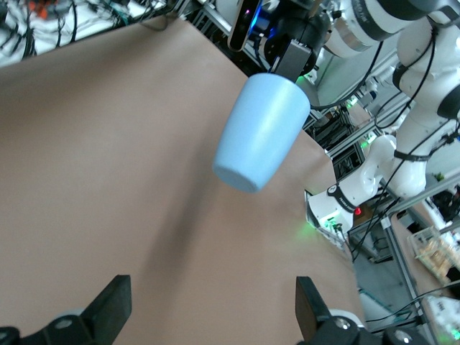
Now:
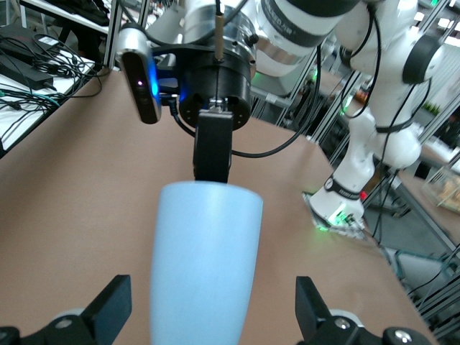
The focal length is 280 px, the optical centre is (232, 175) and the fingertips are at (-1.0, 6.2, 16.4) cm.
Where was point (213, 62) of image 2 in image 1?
[305, 18]
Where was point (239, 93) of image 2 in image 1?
[315, 47]
